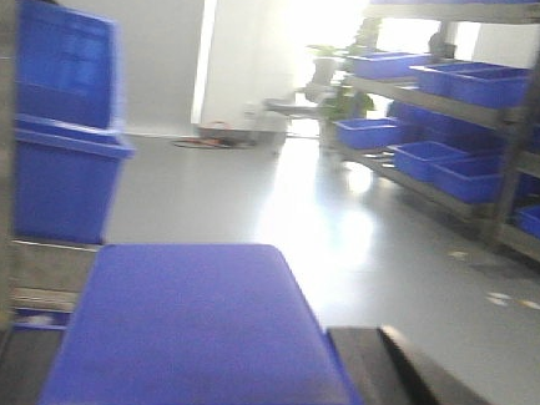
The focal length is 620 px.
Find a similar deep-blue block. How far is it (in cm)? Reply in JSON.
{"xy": [195, 386], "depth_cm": 7.9}
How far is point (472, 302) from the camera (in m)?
2.498
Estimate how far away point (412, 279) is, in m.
2.670
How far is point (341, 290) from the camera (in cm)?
248.9
